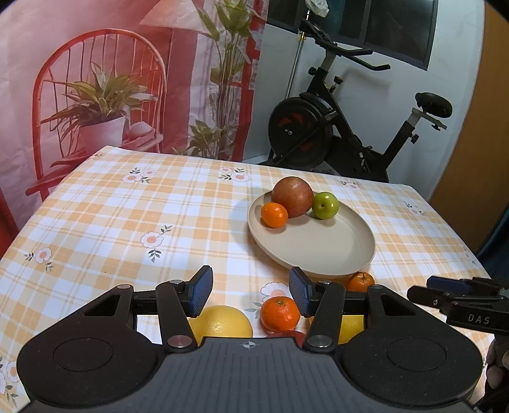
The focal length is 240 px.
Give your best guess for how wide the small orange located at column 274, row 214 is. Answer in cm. 4.0 cm.
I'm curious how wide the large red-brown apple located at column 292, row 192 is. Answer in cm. 6.3 cm.
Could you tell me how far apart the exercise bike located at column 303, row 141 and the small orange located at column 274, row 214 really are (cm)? 118.1 cm.
